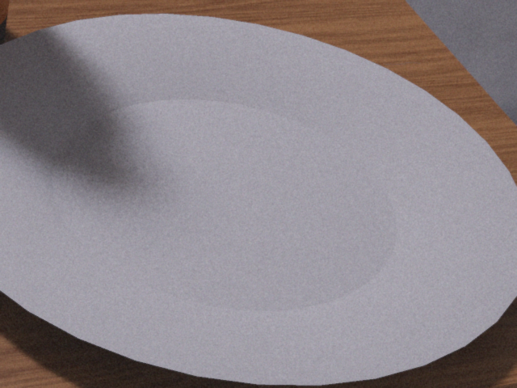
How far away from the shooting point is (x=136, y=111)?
0.667 m

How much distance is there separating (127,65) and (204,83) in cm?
3.3

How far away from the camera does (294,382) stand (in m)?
0.536

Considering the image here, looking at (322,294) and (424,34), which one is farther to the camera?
(424,34)

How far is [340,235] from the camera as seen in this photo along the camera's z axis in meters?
0.624

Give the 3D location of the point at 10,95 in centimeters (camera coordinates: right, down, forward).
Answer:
(-9.7, -3.8, 64.6)

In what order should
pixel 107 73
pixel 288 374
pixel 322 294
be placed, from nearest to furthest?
pixel 288 374
pixel 322 294
pixel 107 73

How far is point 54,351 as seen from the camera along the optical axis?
1.806 ft

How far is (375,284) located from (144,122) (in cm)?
12.3

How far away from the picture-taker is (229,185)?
0.637 m

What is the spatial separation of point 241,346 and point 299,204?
0.327 ft

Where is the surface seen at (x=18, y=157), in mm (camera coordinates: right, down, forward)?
(-90, -14, 619)

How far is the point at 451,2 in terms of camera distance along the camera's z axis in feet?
5.878

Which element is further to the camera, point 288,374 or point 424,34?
point 424,34

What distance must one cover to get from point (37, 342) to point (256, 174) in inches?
5.22

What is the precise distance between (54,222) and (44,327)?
0.167 ft

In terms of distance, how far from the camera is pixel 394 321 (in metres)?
0.577

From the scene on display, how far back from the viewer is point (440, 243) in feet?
2.041

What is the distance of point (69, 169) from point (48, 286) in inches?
3.23

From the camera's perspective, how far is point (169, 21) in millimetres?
709

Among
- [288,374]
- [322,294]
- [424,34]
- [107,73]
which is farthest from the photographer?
[424,34]

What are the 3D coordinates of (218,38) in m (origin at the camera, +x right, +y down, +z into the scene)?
(-0.017, -0.067, 0.708)
